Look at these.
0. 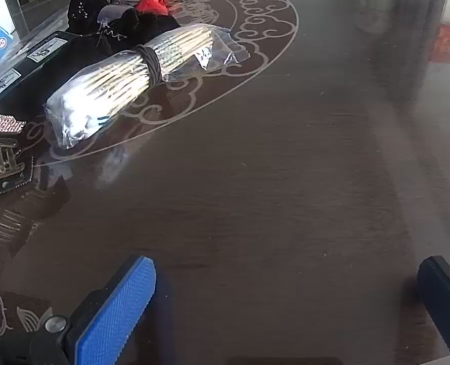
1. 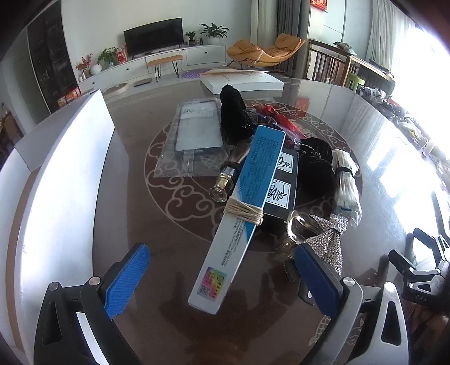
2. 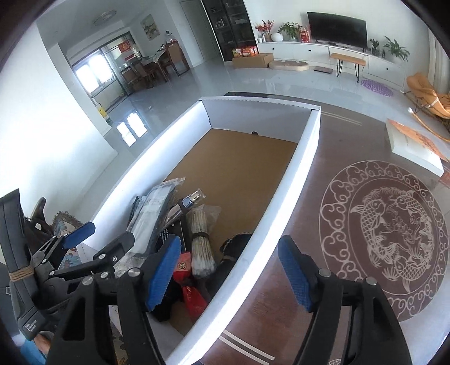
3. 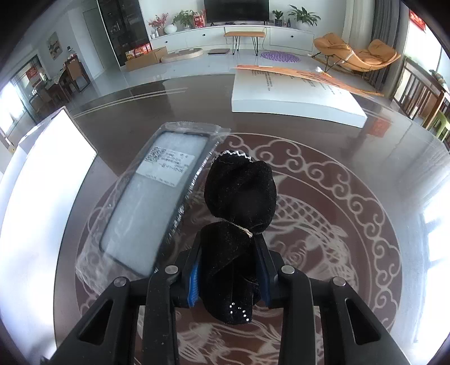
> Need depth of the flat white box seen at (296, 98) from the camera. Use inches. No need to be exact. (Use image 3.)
Roughly 7 inches from the viewpoint.
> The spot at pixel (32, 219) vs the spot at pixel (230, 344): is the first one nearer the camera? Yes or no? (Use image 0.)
no
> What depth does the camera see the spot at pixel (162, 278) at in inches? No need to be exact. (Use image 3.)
It's roughly 3 inches from the lens.
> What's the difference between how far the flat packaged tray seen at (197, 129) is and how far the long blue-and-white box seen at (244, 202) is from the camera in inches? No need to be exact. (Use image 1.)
by 6 inches
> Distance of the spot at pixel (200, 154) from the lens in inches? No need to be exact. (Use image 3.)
It's roughly 6 inches from the lens.
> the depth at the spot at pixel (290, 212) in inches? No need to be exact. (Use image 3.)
6 inches or so.
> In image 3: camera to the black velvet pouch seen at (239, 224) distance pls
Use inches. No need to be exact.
4 inches or so.
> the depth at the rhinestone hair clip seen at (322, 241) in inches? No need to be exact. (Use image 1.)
About 4 inches.
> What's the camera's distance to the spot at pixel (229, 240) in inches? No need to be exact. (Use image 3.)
4 inches or so.
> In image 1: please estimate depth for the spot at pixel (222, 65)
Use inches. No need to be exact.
That's 85 inches.
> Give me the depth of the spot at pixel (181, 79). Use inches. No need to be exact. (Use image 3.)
Close to 11 inches.
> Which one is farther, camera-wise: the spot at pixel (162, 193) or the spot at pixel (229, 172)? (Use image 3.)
Looks like the spot at pixel (162, 193).
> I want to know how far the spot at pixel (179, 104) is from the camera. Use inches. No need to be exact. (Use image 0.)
Maybe 7 inches.
